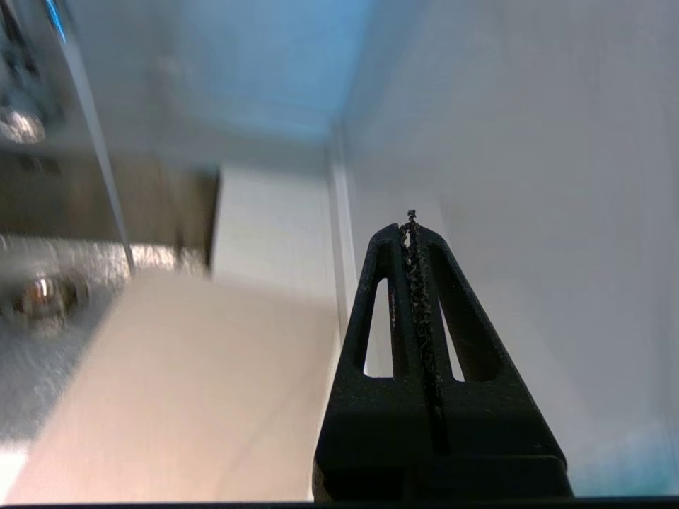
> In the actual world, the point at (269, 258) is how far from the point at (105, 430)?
Around 26.6 cm
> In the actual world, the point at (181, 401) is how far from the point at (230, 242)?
Around 21.2 cm
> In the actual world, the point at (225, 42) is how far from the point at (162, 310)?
Around 38.7 cm
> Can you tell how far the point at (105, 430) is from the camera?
Around 44.7 cm
